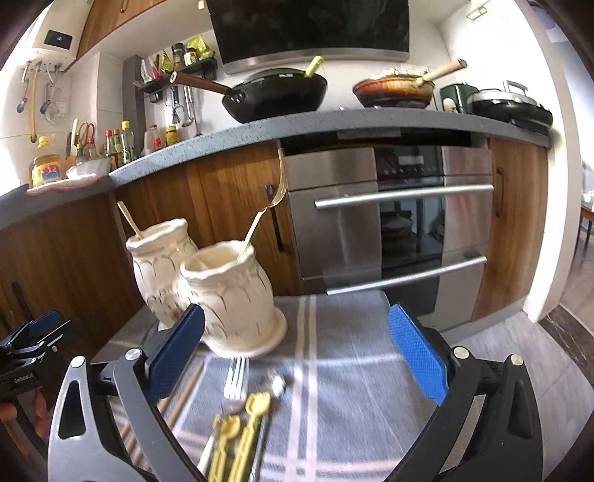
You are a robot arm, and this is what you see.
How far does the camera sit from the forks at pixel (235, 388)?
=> 190 mm.
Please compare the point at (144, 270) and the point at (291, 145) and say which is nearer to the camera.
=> The point at (144, 270) is nearer the lens.
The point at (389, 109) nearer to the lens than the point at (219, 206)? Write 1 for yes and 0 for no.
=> 1
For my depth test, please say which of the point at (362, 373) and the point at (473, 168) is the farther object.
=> The point at (473, 168) lies farther out.
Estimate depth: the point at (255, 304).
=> I'd say 209 mm.
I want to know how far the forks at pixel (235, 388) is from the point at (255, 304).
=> Just about 92 mm.
